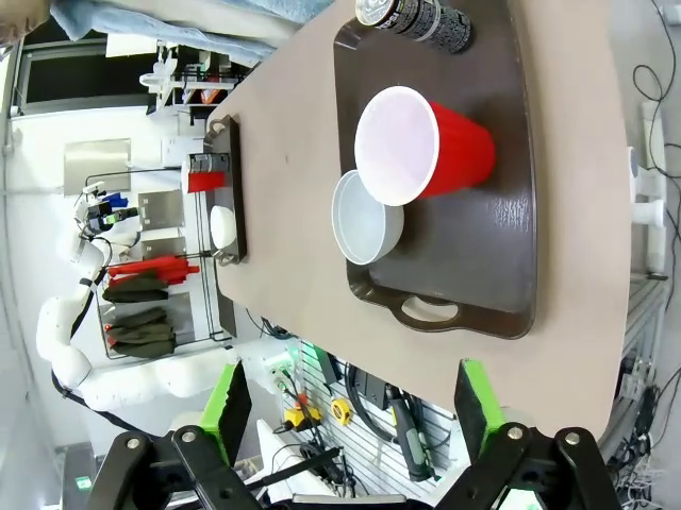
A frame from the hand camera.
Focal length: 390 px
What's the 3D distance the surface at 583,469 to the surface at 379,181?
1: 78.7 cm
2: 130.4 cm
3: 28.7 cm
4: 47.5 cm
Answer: 3: 28.7 cm
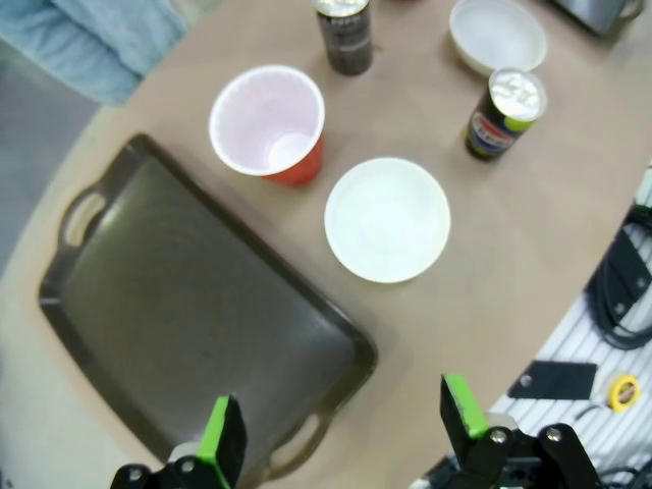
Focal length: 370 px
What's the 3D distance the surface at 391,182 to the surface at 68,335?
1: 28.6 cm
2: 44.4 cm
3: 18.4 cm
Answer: 2: 44.4 cm
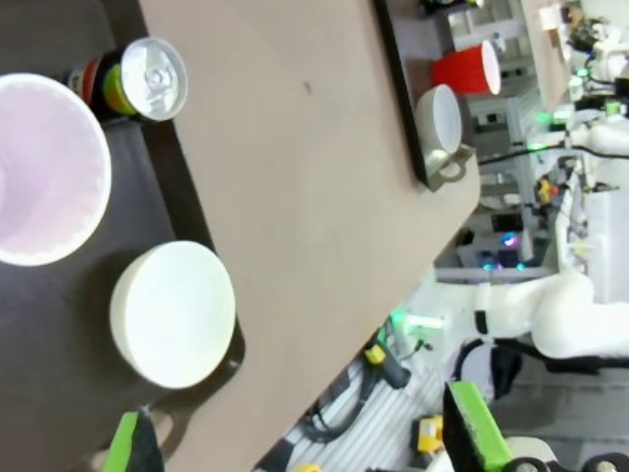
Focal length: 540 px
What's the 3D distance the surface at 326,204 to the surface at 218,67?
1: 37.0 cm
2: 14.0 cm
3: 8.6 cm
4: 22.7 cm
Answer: 4: 22.7 cm
